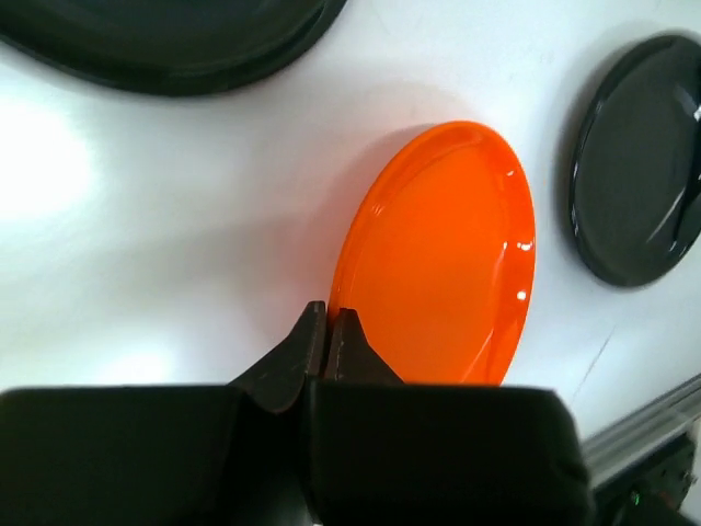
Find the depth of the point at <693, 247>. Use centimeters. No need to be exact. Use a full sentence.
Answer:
Relative to the camera, the point at <693, 247> sits at a depth of 33 cm.
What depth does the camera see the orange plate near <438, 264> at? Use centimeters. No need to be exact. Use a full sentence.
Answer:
The z-distance from the camera to the orange plate near <438, 264> is 20 cm.
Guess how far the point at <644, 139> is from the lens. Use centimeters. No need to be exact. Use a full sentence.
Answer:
The range from the camera to the point at <644, 139> is 27 cm.
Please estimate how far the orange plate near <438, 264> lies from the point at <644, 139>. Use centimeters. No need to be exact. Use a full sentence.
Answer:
The point at <644, 139> lies at a distance from the orange plate near <438, 264> of about 17 cm.
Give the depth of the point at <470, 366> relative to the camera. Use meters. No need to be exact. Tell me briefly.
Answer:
The point at <470, 366> is at a depth of 0.23 m.
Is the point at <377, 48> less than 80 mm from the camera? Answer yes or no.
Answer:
no
